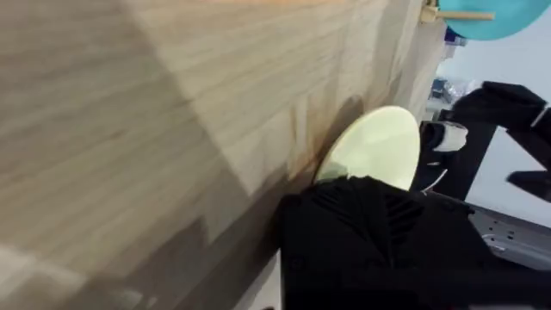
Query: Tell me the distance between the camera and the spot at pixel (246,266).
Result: 14.2 centimeters.
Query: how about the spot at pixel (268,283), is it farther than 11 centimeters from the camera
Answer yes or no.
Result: Yes.
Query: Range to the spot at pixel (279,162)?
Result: 13.9 centimeters.
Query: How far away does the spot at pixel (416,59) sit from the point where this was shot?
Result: 44.7 centimeters.
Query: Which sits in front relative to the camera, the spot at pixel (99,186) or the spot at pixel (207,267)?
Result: The spot at pixel (99,186).
